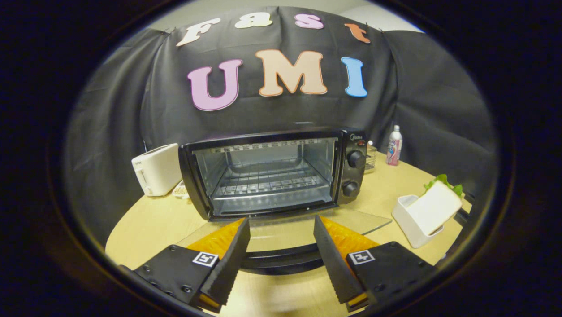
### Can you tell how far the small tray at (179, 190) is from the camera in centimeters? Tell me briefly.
38.7 centimeters or so.

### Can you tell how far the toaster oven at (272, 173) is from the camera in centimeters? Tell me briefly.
About 42.2 centimeters from the camera.

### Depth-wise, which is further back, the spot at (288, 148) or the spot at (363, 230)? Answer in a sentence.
The spot at (288, 148), it's more distant.

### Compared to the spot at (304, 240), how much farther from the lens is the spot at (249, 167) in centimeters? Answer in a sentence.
That's about 23.2 centimeters.

